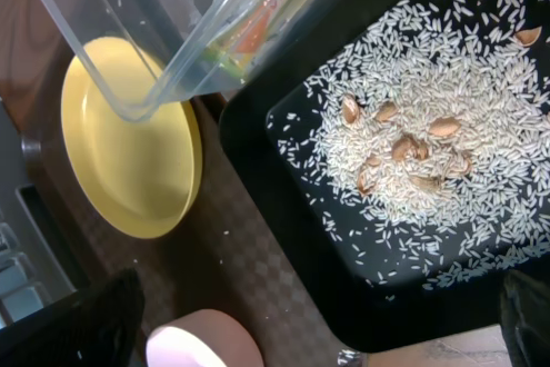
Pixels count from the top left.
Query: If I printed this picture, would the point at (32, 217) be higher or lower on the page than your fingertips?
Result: The point at (32, 217) is higher in the picture.
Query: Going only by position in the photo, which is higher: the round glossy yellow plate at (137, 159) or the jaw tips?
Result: In the photo, the round glossy yellow plate at (137, 159) appears higher than the jaw tips.
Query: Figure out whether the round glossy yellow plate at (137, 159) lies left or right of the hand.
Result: Relative to the end effector, the round glossy yellow plate at (137, 159) falls on the left.
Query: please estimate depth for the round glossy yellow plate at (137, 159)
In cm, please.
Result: The depth of the round glossy yellow plate at (137, 159) is 35.2 cm.
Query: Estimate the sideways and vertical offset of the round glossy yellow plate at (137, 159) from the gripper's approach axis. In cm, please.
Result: To center the round glossy yellow plate at (137, 159) on the tool axis, the gripper moves 17.6 cm left and 6.7 cm down.
